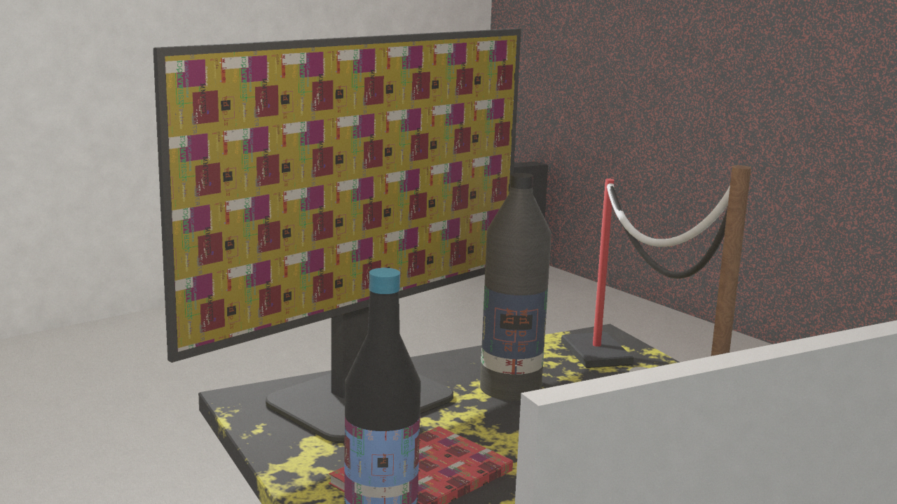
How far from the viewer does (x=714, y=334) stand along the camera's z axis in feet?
4.12

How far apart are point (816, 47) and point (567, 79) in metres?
1.14

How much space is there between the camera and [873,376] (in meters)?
0.77

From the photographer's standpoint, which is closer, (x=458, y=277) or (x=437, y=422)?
(x=437, y=422)

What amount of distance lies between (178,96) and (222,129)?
69 millimetres

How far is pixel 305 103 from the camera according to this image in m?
1.26

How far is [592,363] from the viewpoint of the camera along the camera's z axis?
1.58 metres

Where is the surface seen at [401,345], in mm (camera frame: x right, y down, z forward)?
(-46, 92, 1038)

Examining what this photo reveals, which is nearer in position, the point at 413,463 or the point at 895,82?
the point at 413,463

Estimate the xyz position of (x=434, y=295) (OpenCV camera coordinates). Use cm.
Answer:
(-5.7, 17.3, 416.8)

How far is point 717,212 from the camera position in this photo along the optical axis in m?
1.25

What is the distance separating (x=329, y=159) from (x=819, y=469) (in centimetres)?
73.3

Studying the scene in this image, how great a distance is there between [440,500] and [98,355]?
8.424 ft

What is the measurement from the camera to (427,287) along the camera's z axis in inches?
58.54

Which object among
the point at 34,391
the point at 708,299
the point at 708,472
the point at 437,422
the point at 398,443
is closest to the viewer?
the point at 708,472

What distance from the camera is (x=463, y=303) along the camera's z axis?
4091 millimetres

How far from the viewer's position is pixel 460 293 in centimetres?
420.2
